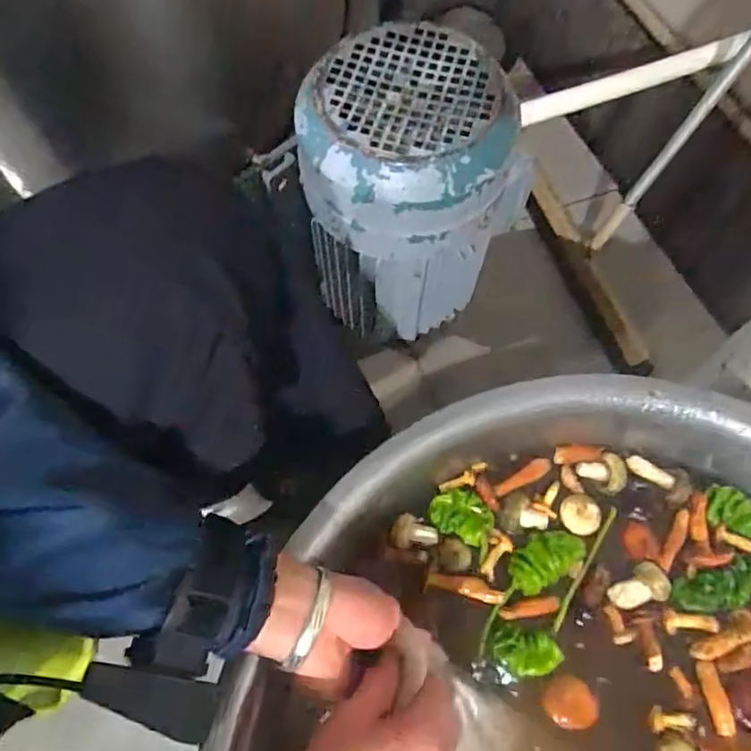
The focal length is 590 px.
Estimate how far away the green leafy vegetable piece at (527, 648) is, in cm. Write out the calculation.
Opposite edges: (490, 652), (563, 653)
Real size: about 5.2 cm
Apparent size = sqrt((563 - 490)^2 + (653 - 652)^2) = 73 px
Distance from the camera = focal length * real size / apparent size = 590 * 5.2 / 73 = 42.0 cm
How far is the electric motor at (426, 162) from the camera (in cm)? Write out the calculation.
Opposite edges: (411, 23), (411, 341)
Real size: about 27.4 cm
Apparent size = 341 - 23 = 318 px
Distance from the camera = focal length * real size / apparent size = 590 * 27.4 / 318 = 50.8 cm
